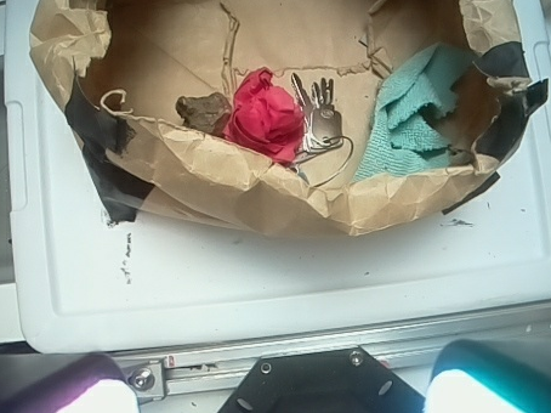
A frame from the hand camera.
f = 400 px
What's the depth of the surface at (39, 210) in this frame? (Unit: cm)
Around 29.1 centimetres

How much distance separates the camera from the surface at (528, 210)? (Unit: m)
Around 0.294 metres

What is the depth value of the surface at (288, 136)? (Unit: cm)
Around 27.3 centimetres

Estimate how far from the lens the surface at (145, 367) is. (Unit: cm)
Around 27.7 centimetres

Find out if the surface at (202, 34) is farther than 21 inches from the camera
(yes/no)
No

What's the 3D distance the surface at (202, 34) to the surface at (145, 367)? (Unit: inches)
Around 9.8 inches

